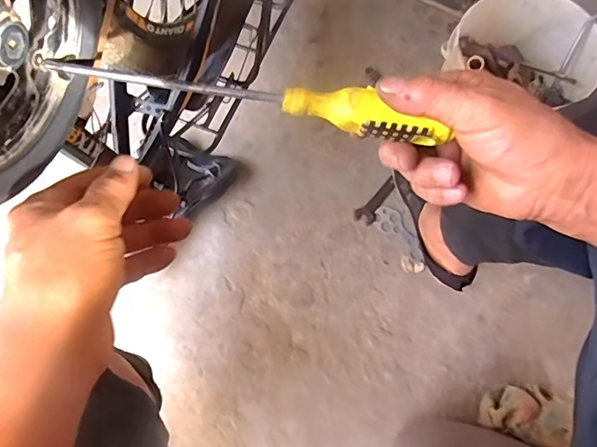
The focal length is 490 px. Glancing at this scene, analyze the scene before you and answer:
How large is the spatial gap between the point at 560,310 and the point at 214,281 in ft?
1.817

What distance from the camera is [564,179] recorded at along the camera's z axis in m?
0.276

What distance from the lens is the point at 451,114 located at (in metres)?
0.279

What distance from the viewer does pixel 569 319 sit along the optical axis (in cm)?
79.3

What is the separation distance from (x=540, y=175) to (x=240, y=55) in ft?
2.128

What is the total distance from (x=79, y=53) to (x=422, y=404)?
68.3 centimetres

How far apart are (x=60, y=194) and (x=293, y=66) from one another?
0.736 m

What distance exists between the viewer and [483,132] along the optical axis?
0.275m

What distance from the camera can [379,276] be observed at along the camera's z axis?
82.3 cm

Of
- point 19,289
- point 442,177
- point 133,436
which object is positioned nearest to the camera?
point 19,289

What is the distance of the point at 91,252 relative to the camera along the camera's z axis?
228 mm

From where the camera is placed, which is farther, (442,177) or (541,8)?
(541,8)

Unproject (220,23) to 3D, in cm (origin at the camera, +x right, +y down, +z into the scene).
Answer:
(-11.5, -29.3, 70.8)

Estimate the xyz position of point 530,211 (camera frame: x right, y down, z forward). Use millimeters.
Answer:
(137, -7, 298)

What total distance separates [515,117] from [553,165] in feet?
0.110

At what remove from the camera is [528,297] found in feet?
2.637

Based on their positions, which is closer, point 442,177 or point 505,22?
point 442,177

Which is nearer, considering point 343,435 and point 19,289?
point 19,289

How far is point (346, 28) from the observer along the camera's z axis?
36.34 inches

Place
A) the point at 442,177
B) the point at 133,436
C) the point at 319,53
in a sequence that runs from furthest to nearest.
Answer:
the point at 319,53 > the point at 133,436 > the point at 442,177

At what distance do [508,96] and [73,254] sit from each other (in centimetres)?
24.0

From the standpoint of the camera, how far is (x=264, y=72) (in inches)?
36.33

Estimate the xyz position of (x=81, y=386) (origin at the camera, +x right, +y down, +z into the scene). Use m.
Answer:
(-0.098, 0.073, 0.220)
